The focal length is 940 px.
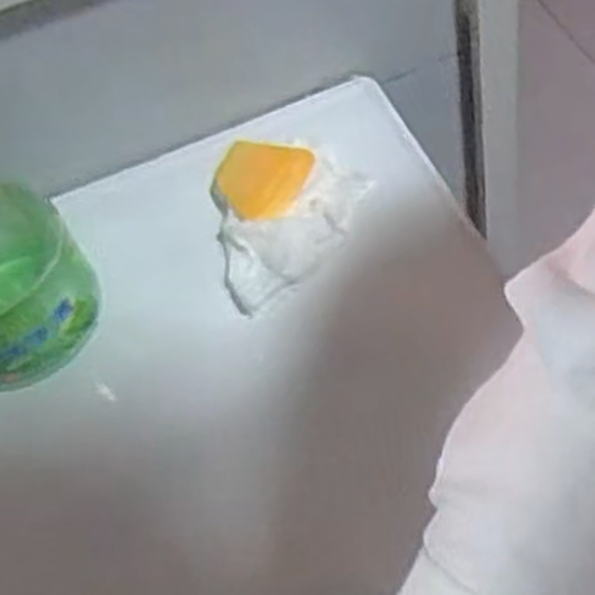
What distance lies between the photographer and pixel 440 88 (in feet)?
2.077

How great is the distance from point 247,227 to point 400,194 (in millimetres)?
90

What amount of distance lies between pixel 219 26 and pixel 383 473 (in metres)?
0.267

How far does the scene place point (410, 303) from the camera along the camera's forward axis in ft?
1.680

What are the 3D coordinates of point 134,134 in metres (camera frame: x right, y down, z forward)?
(-0.098, -0.101, 0.591)

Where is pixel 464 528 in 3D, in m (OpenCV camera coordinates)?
(0.053, 0.072, 0.299)

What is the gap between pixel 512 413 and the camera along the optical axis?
286 mm

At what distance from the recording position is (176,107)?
0.585m

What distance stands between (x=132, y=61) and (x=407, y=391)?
244 mm

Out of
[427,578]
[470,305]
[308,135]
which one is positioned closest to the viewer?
[427,578]

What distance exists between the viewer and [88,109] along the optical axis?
0.570 m

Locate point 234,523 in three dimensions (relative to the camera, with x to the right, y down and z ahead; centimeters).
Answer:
(-3.0, 11.8, 52.2)

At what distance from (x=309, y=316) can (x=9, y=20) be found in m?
0.210

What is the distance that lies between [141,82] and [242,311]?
15.3cm

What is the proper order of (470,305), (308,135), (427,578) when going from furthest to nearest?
(308,135)
(470,305)
(427,578)

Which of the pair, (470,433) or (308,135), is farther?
(308,135)

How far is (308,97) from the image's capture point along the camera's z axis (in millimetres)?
597

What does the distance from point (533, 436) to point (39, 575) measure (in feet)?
1.046

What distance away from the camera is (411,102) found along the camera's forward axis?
2.079ft

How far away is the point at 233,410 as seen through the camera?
20.21 inches

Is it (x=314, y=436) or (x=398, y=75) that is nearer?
(x=314, y=436)

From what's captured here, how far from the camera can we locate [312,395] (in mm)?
511
